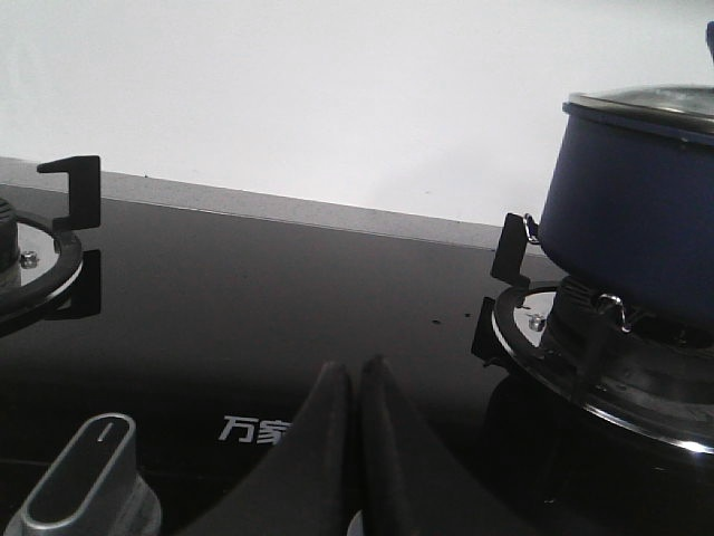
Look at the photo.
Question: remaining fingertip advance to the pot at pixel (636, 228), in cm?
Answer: 15.1 centimeters.

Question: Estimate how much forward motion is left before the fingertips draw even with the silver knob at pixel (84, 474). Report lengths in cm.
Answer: 2.7 centimeters.

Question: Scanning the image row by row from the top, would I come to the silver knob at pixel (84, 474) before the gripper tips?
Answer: No.

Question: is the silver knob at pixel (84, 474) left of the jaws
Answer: Yes.

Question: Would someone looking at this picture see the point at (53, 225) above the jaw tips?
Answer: Yes.

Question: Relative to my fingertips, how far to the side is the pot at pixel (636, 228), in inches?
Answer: 5.3 inches to the right.

